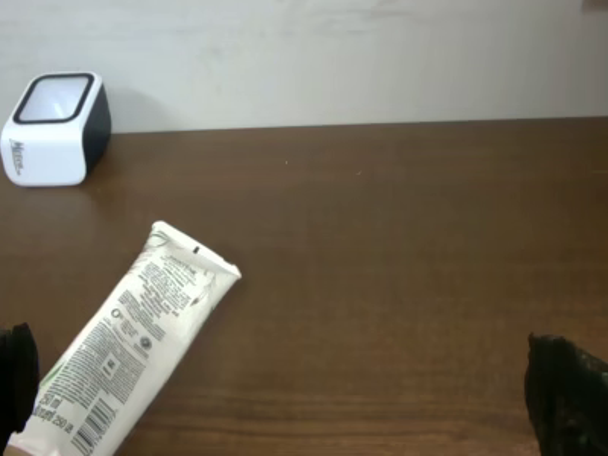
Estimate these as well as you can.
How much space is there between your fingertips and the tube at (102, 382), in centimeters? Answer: 19.3
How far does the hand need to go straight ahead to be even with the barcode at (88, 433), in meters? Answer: 0.091
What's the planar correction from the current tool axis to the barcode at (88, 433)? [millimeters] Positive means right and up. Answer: (-87, -137)
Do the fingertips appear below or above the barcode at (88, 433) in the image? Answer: above
